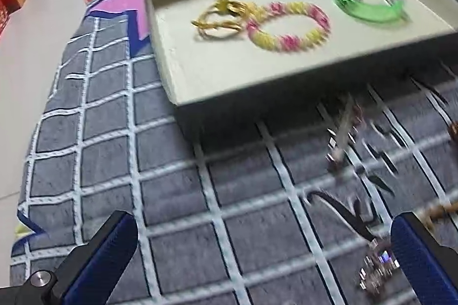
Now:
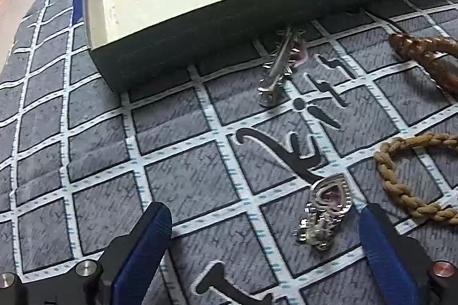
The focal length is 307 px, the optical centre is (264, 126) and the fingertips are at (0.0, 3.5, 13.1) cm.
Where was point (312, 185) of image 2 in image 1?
[370, 242]
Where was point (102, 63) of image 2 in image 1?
[182, 115]
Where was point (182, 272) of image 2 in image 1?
out of view
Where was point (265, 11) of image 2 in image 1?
[329, 77]
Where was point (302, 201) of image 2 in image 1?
[362, 255]
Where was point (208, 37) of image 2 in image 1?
[280, 100]
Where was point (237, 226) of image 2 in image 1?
[308, 274]
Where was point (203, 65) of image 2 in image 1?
[272, 124]
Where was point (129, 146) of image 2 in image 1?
[207, 198]
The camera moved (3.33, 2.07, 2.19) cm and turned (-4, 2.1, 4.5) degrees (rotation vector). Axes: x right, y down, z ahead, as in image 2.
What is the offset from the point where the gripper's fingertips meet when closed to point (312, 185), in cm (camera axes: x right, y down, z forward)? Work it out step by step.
In image 1: (370, 242)
Lens distortion: too large to triangulate
Estimated depth ~ 13.0 cm
Right of the camera = (x - centre x) * depth / focal length = (312 - 264) * 13.0 / 307 = 2.0 cm
Down from the camera = (y - centre y) * depth / focal length = (185 - 126) * 13.0 / 307 = 2.5 cm
Offset = (right, down, depth) - fingertips = (2.0, 2.5, 13.0) - (0.0, 3.5, 13.1) = (2.0, -1.0, -0.1) cm
Between the fingers? maybe
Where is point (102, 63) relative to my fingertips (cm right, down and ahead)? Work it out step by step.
In image 1: (182, 115)
Lens distortion: too large to triangulate
Estimated depth ~ 14.5 cm
Right of the camera ~ -8.6 cm
Down from the camera ~ -3.4 cm
Offset = (right, down, depth) - fingertips = (-8.6, -3.4, 14.5) - (0.0, 3.5, 13.1) = (-8.6, -6.9, 1.4) cm
Between the fingers? no
